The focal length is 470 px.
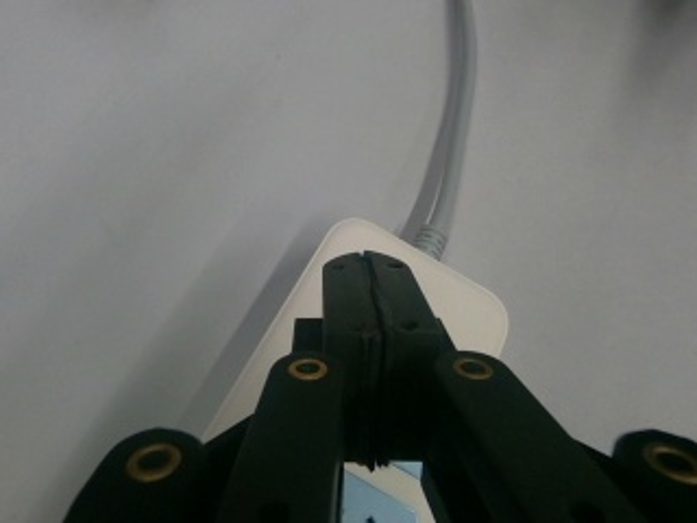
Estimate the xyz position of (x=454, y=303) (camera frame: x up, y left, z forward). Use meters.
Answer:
(-0.015, -0.036, 0.165)

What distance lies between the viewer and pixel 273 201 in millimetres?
194

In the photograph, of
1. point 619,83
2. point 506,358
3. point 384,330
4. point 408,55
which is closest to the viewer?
point 384,330

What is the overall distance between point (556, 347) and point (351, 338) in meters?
0.15

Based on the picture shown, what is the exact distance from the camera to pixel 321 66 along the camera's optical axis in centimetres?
22.3

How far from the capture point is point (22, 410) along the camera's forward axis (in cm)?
14.8

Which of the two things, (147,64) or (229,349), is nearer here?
(229,349)

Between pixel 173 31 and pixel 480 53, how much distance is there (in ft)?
0.50

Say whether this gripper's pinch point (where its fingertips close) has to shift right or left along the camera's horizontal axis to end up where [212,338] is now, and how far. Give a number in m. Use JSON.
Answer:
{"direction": "left", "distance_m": 0.052}

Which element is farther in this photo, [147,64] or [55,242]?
[147,64]

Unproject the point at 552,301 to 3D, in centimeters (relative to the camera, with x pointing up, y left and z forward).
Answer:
(-1.7, -8.6, 20.7)

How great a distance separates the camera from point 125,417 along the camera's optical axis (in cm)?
15.5

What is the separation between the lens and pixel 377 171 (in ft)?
0.69

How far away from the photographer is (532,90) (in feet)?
0.81

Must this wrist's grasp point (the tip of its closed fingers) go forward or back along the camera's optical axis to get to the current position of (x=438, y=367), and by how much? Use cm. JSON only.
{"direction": "back", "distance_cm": 4.0}

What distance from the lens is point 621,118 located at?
25.5 centimetres

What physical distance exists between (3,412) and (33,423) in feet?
0.04

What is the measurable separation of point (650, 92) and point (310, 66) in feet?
0.61

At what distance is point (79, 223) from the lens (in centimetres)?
17.3

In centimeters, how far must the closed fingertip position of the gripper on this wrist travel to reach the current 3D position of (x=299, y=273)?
7.6

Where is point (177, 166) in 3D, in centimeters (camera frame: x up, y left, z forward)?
(3.9, 7.0, 19.0)

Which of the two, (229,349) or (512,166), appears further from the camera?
(512,166)

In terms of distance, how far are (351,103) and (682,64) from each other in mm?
201

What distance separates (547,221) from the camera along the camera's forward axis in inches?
8.71

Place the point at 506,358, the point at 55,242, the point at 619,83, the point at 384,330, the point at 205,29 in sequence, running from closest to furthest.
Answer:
the point at 384,330 → the point at 55,242 → the point at 506,358 → the point at 205,29 → the point at 619,83

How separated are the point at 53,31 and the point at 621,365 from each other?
0.28m

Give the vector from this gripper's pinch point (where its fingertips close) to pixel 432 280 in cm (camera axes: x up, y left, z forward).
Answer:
(0.1, -2.7, 5.3)
